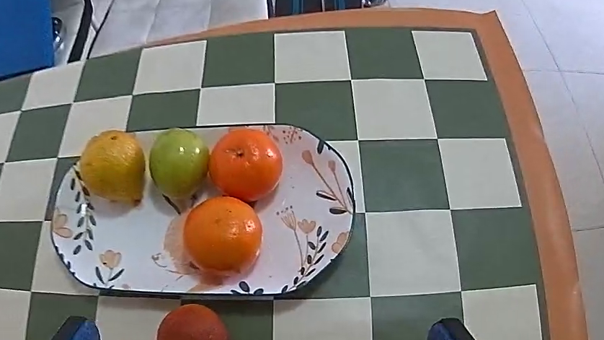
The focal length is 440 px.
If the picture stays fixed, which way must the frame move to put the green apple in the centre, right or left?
left
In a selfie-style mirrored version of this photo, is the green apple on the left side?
no
